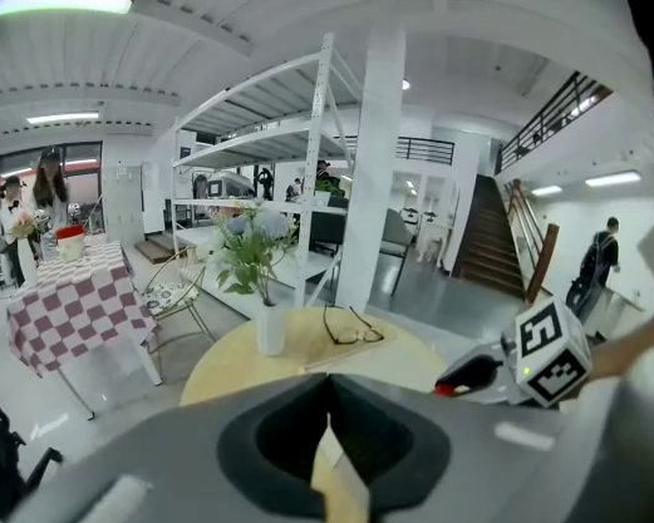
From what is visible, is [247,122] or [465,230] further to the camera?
[465,230]

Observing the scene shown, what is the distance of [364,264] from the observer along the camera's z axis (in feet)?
4.50

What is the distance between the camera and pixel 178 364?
971 millimetres

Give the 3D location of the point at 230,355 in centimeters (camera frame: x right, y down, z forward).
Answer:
(-21.4, 20.5, 35.8)

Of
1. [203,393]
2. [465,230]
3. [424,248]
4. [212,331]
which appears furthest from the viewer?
[424,248]

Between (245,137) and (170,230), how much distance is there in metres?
4.55

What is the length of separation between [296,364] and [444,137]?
8.75 metres

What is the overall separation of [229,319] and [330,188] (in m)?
1.37

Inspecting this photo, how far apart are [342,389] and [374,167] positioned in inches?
52.36

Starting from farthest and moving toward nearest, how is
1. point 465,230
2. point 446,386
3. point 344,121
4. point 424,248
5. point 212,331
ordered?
point 344,121
point 424,248
point 465,230
point 212,331
point 446,386

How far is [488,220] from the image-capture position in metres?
3.56

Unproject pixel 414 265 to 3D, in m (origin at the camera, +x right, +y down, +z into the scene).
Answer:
(1.507, 0.048, 3.091)

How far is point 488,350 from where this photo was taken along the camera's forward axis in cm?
19.4

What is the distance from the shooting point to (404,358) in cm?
42.3

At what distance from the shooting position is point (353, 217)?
4.243 feet

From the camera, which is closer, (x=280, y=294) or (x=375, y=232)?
(x=375, y=232)

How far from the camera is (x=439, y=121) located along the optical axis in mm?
5820

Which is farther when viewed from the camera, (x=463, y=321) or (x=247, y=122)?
(x=247, y=122)

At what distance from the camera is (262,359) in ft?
1.20

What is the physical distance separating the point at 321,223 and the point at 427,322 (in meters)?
1.25

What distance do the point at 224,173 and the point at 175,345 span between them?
144.4 centimetres

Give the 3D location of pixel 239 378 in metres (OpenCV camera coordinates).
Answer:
(-0.172, 0.226, 0.308)

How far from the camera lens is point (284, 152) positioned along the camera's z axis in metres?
1.40
